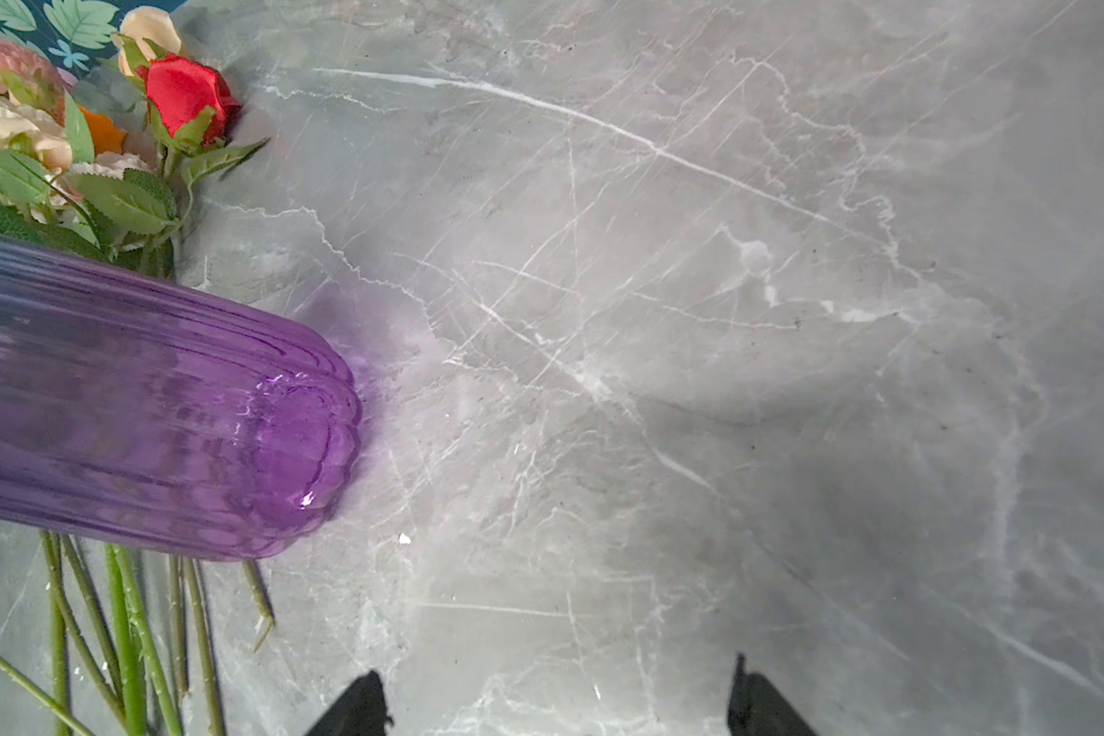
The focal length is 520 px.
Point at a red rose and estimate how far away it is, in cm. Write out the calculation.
Position in the image: (183, 85)
Opposite edges: (160, 116), (222, 77)
Apparent span = sqrt((222 - 160)**2 + (116 - 77)**2) = 73 px
True span ~ 4.8 cm
Depth = focal length * true span / apparent span = 520 * 4.8 / 73 = 34.2 cm
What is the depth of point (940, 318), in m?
0.16
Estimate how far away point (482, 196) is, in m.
0.26
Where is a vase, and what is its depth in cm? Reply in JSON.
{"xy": [8, 380], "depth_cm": 14.6}
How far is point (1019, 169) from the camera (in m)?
0.16
